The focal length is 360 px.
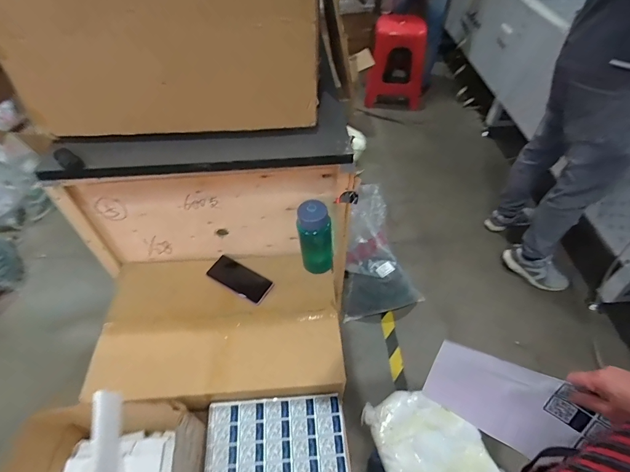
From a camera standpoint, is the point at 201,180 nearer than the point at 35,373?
Yes

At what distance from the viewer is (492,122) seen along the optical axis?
2.323 meters

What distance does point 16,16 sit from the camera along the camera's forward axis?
0.573 m

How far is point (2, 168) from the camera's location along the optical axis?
191.0 centimetres

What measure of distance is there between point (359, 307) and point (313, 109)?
94.2cm

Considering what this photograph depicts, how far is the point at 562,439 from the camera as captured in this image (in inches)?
20.68

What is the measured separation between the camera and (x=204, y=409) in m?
0.783

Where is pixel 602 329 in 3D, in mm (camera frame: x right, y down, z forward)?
(1127, 368, 1404)

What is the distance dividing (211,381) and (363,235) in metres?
0.815

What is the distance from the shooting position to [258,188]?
0.817 meters

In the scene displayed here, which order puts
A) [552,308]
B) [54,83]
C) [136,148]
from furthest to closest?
1. [552,308]
2. [136,148]
3. [54,83]

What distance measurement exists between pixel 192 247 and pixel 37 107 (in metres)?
0.434

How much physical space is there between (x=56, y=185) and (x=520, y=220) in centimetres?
185.0

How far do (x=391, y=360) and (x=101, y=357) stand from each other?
0.965m

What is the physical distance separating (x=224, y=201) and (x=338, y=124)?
314 mm

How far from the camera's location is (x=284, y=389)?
0.765 m

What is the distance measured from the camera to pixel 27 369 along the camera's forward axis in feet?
5.285

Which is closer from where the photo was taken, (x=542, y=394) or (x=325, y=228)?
(x=542, y=394)

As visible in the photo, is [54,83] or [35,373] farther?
[35,373]

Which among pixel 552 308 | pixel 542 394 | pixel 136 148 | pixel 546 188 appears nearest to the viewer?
pixel 542 394

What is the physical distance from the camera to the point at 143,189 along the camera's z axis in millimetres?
785

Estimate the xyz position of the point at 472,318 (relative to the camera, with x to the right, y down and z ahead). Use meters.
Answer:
(0.643, 0.337, 1.461)

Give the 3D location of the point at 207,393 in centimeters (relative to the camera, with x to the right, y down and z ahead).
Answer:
(-22.6, 32.9, 74.9)
